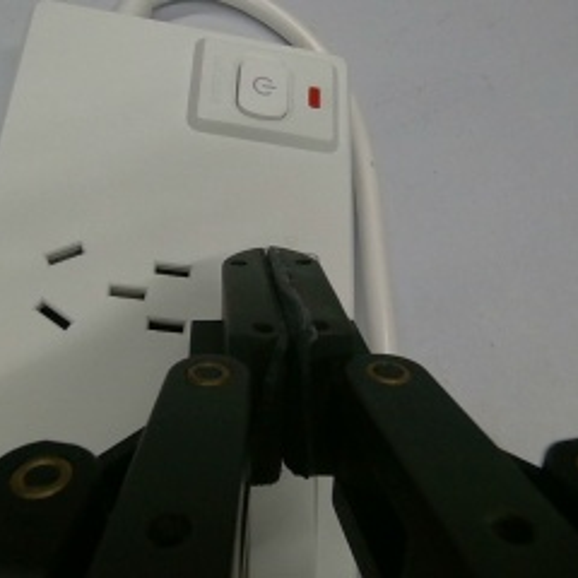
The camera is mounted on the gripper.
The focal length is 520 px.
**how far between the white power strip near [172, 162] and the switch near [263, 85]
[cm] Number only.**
3.2

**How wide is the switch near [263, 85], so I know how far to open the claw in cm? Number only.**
1.2

